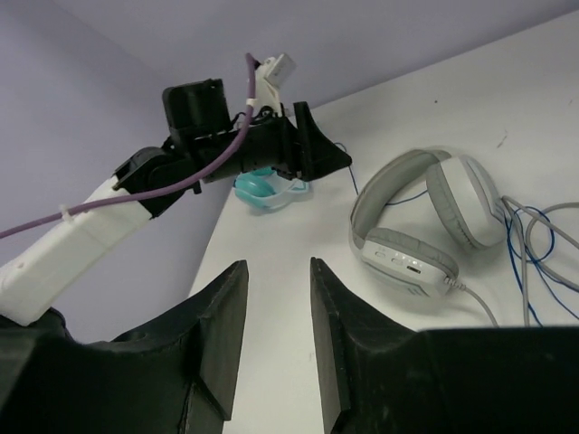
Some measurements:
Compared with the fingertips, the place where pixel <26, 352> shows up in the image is lower.
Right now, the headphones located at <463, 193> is 278 millimeters from the gripper tips.
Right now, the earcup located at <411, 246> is 265 millimeters from the gripper tips.
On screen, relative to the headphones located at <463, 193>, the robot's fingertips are lower.
